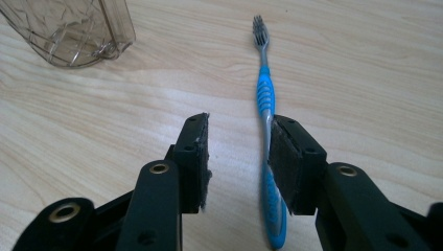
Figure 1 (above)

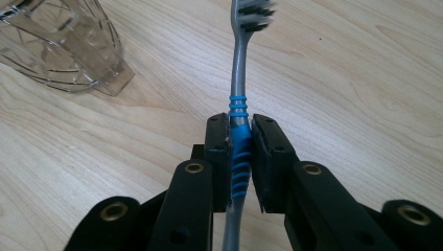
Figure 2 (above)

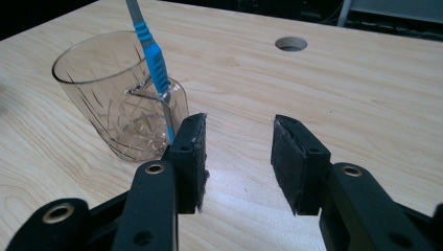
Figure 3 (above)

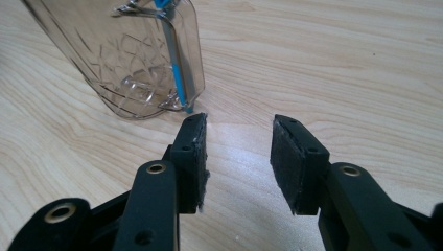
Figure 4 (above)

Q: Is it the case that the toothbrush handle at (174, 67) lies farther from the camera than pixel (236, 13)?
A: Nope.
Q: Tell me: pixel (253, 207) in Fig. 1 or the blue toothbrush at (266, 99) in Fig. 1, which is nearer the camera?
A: pixel (253, 207) in Fig. 1
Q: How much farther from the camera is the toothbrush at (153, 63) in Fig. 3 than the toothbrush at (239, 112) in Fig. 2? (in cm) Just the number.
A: 4.4
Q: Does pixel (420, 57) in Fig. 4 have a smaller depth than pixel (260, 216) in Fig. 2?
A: Nope.
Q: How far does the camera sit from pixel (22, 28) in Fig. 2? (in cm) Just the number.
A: 10.5
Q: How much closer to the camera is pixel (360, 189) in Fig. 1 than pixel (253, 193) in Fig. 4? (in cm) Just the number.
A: 7.5
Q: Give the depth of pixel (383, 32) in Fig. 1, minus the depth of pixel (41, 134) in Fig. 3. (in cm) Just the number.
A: -5.0
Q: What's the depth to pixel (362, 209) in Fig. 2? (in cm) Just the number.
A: 5.6
